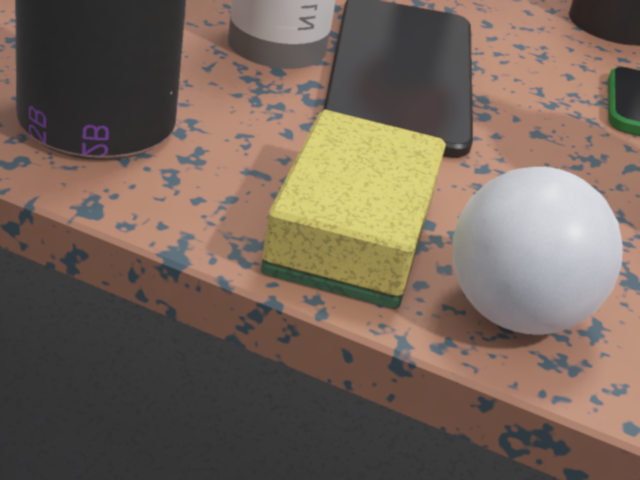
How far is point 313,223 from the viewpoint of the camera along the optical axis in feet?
1.47

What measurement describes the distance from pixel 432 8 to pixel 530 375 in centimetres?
33.0

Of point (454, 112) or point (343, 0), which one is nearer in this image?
point (454, 112)

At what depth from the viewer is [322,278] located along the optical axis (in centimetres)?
46.2

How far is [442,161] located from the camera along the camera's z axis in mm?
561

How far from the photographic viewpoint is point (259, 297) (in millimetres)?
457

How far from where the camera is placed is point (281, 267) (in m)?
0.46

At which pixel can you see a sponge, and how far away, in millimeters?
(353, 209), 459 millimeters

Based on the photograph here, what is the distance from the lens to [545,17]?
72.2 cm

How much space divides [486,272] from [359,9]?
0.28m

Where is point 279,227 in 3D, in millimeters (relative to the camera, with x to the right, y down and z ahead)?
(-16, -5, 452)

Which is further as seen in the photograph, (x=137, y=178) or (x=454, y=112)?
(x=454, y=112)

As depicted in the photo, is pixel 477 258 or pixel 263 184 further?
pixel 263 184

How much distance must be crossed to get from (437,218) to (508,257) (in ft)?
0.33

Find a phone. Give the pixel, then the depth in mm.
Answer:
(405, 71), 615 mm

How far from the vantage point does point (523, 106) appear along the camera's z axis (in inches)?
24.43

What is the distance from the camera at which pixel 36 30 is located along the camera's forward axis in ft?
1.59

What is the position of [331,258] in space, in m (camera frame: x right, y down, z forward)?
(0.005, 0.007, 0.454)

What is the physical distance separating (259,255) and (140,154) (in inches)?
3.47
